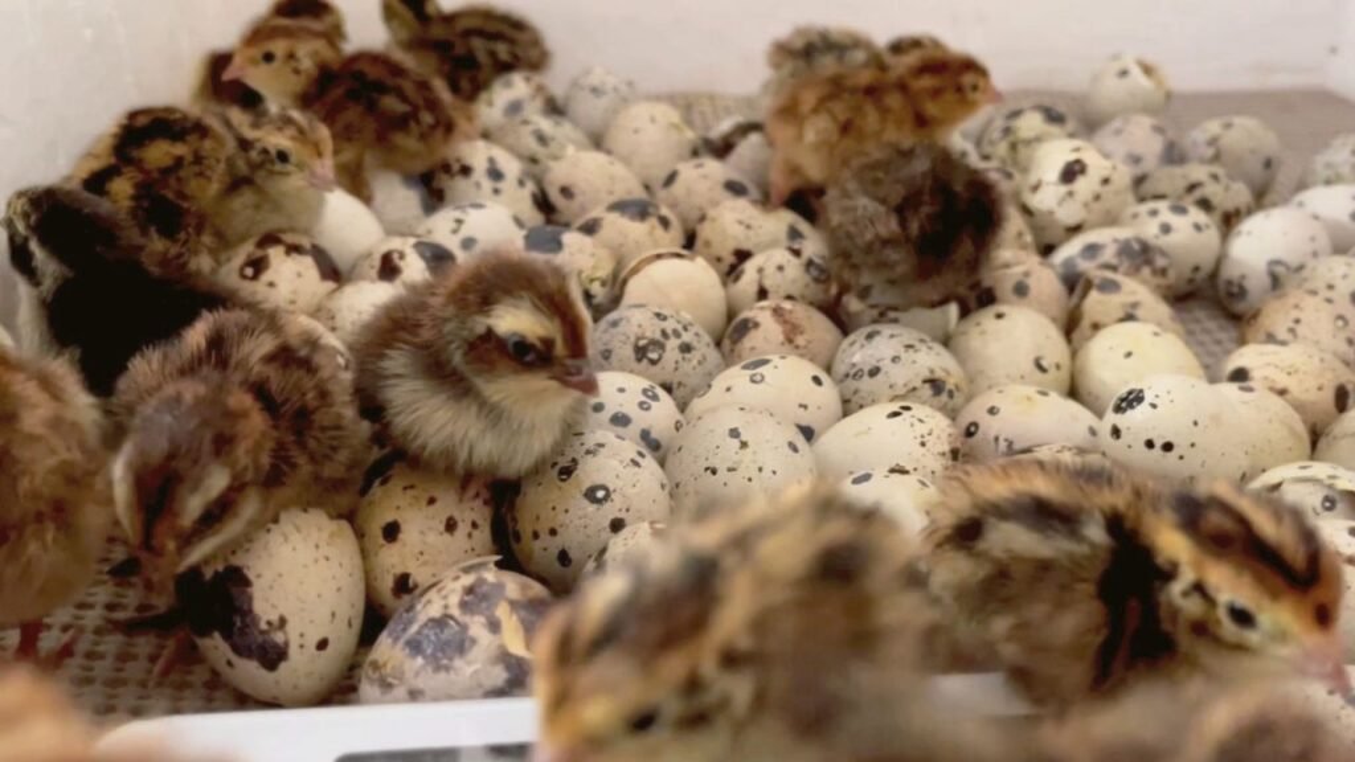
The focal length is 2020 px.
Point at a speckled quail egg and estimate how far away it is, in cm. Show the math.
Location: (281, 609)
Edges: (234, 688), (334, 519)
Size in pixels = √((334 - 234)² + (688 - 519)²) = 196 px
Real size ≈ 3.1 cm
Depth = focal length × real size / size in pixels = 2020 × 3.1 / 196 = 31.9 cm
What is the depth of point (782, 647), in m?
0.238
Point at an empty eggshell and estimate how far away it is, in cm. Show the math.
Location: (458, 640)
Edges: (357, 693), (549, 592)
Size in pixels = √((549 - 357)² + (693 - 592)²) = 217 px
Real size ≈ 3.2 cm
Depth = focal length × real size / size in pixels = 2020 × 3.2 / 217 = 29.8 cm
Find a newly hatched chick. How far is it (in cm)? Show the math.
Location: (232, 435)
Edges: (123, 528), (335, 348)
Size in pixels = √((335 - 123)² + (528 - 348)²) = 278 px
Real size ≈ 4.3 cm
Depth = focal length × real size / size in pixels = 2020 × 4.3 / 278 = 31.2 cm
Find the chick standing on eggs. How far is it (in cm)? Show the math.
Location: (480, 367)
Edges: (369, 416), (588, 318)
Size in pixels = √((588 - 369)² + (416 - 318)²) = 240 px
Real size ≈ 4.0 cm
Depth = focal length × real size / size in pixels = 2020 × 4.0 / 240 = 33.7 cm
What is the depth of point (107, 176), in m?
0.384
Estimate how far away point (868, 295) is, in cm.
41.3
